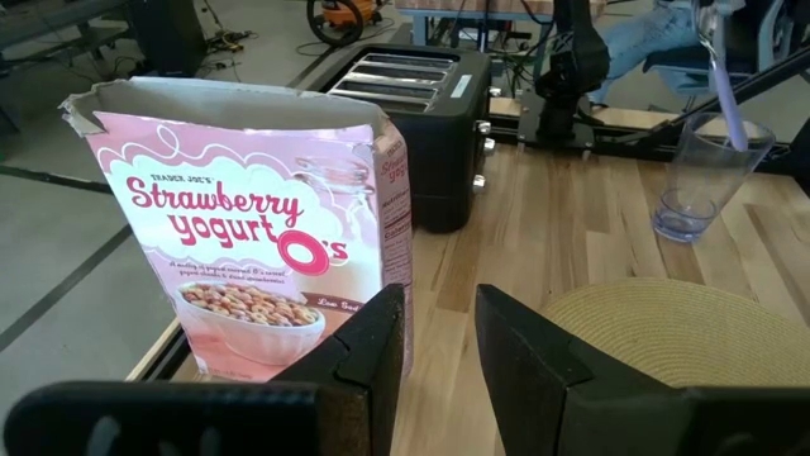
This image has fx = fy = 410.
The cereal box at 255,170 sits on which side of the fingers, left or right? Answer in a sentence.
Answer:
The side of the gripper that the cereal box at 255,170 is on is the left.
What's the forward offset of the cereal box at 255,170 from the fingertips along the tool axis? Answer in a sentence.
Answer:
The gripper's remaining advance to be level with the cereal box at 255,170 is 0.138 meters.
